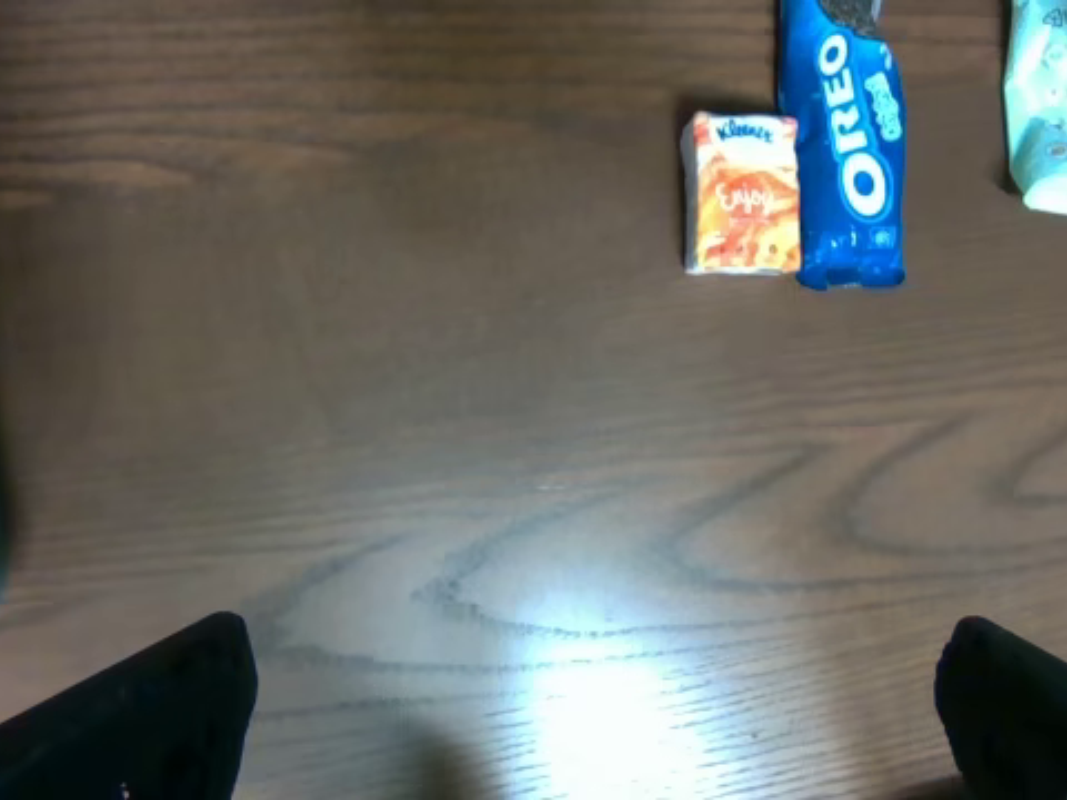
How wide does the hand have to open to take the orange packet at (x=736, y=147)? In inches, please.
2.2
